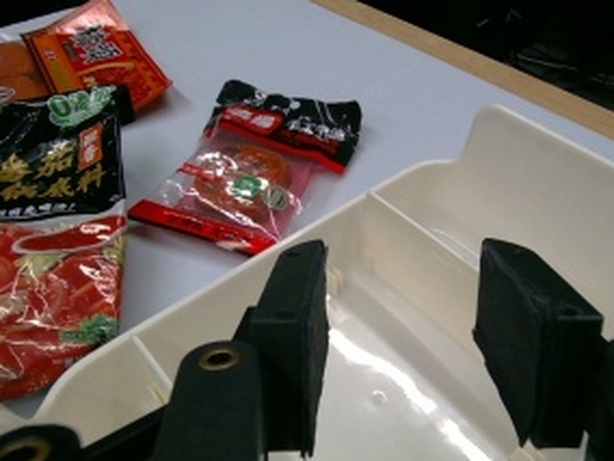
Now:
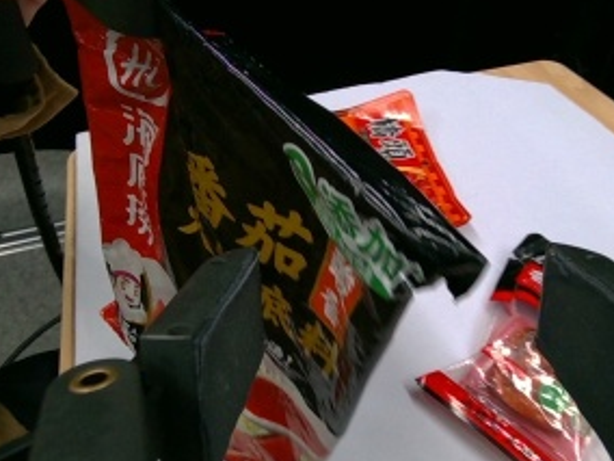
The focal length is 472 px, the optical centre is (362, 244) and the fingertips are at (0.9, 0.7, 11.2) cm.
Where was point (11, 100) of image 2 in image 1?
out of view
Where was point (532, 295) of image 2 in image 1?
[234, 125]
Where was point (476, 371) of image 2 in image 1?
[176, 187]
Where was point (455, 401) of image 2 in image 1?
[158, 216]
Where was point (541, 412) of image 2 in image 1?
[235, 197]
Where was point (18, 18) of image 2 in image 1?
out of view
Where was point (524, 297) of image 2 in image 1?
[224, 126]
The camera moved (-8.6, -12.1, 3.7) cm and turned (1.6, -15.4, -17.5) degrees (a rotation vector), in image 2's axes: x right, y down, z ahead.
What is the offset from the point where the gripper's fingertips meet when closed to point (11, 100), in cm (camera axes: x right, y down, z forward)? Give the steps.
Same point in image 1: out of view, so can't triangulate
Depth by eye ≈ 23.6 cm
Right of the camera ≈ -17.7 cm
Down from the camera ≈ -7.3 cm
From the fingertips = (right, down, depth) − fingertips = (-17.7, -7.3, 23.6) − (0.9, 0.7, 11.2) = (-18.6, -8.0, 12.4) cm
Between the fingers? no
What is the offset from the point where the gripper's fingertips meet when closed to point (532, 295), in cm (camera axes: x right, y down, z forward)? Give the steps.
Same point in image 1: (234, 125)
Lens distortion: small
Corrected for the turn = (234, 125) rotated by (-1.6, 15.4, 17.5) degrees = (400, 129)
Shift in y = 129 − 295 = -166 px
Pixels from centre = 129 − 244 = -115 px
Depth = (focal length × move down − pixels from centre × move ahead) ÷ shift = (472 × (-12.1) − (-115) × 3.7) ÷ (-166) = (-5711.2 − (-425.5)) ÷ (-166) = -5285.7 ÷ (-166) = 31.8 cm
Right of the camera = (x − centre x) × depth ÷ focal length = (532 − 362) × 31.8 ÷ 472 = 11.5 cm
Down from the camera = (y − centre y) × depth ÷ focal length = (295 − 244) × 31.8 ÷ 472 = 3.4 cm
From the fingertips = (right, down, depth) − fingertips = (11.5, 3.4, 31.8) − (0.9, 0.7, 11.2) = (10.6, 2.7, 20.6) cm
Between the fingers? no
